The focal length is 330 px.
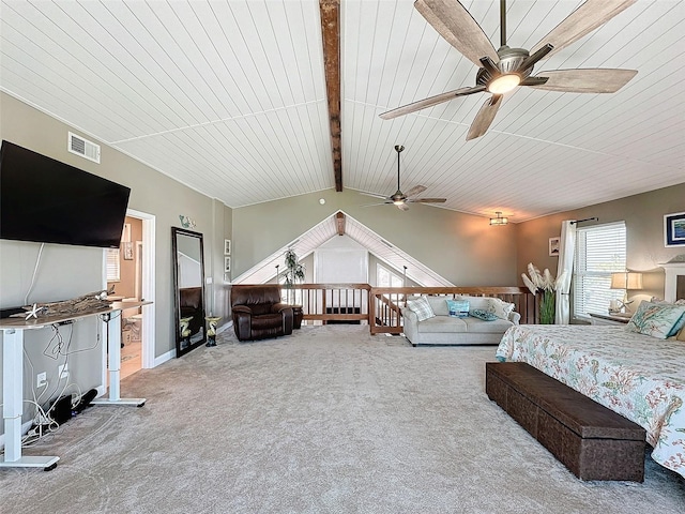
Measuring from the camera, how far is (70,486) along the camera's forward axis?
193 centimetres

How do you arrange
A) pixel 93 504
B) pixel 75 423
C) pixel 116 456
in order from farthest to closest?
pixel 75 423, pixel 116 456, pixel 93 504

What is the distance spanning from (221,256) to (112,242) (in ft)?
10.5

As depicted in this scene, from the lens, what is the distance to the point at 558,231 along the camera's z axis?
578 cm

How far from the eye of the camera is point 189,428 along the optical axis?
2619mm

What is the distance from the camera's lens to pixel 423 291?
6.16 m

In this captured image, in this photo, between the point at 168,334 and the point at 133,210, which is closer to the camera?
the point at 133,210

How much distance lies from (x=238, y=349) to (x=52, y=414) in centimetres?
255

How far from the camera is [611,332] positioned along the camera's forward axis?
324cm

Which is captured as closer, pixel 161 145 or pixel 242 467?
pixel 242 467

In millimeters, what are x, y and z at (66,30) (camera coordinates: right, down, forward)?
(-1630, -1338, 1940)

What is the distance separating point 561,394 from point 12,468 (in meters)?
3.71

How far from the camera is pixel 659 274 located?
3918 millimetres

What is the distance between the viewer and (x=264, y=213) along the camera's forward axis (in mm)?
7102

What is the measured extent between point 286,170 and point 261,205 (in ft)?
5.95

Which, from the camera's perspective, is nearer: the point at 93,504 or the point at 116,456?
the point at 93,504

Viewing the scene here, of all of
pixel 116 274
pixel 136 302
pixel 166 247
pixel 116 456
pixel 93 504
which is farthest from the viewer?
pixel 116 274

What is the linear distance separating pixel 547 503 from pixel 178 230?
190 inches

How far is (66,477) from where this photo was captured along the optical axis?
2018 mm

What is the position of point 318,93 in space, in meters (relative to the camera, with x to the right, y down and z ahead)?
(-0.24, -1.65, 3.31)

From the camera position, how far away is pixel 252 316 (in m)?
5.54

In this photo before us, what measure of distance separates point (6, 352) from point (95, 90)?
1.94m

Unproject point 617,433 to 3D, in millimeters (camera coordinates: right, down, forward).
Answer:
(1609, 1032, 1924)
